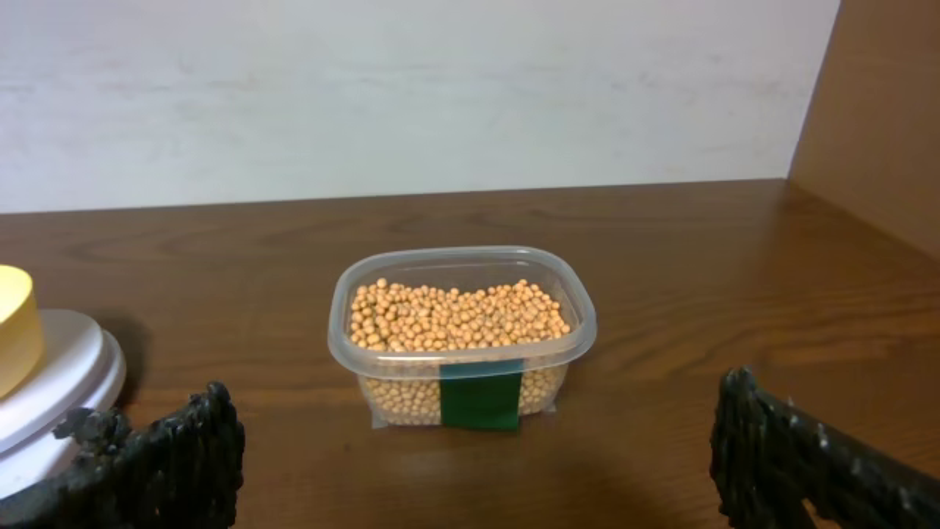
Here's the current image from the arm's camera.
Query: Would a 0.3 m advance of the TCP along its approach vector fall short of the bright yellow scoop? True or false?
Result: False
Query: L/R offset to the bright yellow scoop from the tips? Roughly is fine. Tell me briefly.
Result: Roughly 0.26 m left.
Query: distance from fingertips to the white scale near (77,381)? Roughly is fine. Tell me briefly.
Result: 0.30 m.
